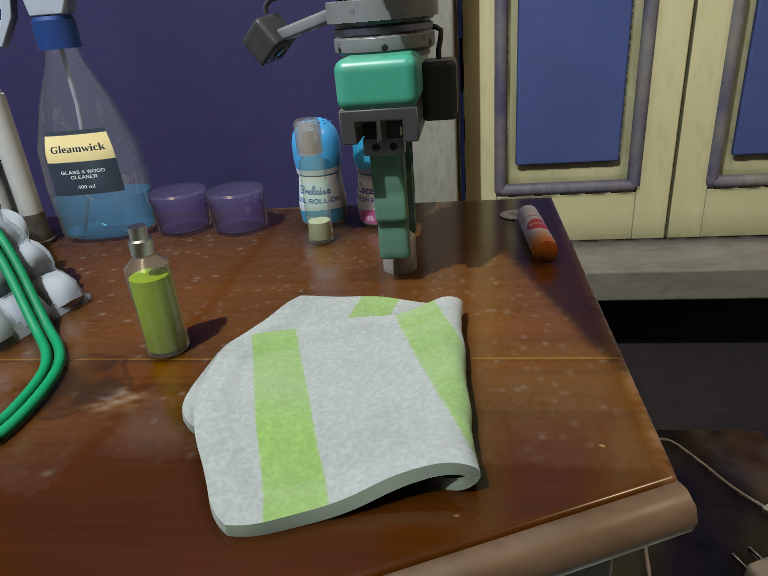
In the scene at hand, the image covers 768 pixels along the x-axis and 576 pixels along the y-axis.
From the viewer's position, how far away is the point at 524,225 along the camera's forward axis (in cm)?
47.4

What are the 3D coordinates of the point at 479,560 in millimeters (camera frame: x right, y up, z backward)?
(34, -97, -214)

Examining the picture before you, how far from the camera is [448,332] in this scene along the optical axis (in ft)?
1.07

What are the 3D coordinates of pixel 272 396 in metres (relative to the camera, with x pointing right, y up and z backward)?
(-0.054, -0.052, -0.289)

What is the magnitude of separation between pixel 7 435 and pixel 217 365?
0.10 m

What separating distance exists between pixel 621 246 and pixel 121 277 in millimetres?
673

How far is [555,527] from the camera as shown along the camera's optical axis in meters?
0.22

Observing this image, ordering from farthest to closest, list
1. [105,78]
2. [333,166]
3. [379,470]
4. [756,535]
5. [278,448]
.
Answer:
1. [105,78]
2. [756,535]
3. [333,166]
4. [278,448]
5. [379,470]

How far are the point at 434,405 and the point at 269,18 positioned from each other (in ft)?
0.93

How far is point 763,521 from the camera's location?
580 mm

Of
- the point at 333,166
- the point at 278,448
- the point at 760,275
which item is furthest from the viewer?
the point at 760,275

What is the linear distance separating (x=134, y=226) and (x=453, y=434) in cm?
20.7

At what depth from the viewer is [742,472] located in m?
0.64

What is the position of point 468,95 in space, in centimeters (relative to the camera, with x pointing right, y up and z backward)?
(11.5, 26.1, -81.4)

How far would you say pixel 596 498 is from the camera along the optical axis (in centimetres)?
23.2

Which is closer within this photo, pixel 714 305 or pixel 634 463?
pixel 634 463

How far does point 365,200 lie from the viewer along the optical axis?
52.1cm

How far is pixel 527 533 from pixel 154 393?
205 mm

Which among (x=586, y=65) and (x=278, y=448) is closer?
(x=278, y=448)

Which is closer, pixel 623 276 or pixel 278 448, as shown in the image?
pixel 278 448

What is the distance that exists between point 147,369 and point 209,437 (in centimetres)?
9.7

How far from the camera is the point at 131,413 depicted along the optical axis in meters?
0.31

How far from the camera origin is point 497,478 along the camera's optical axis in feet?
0.80
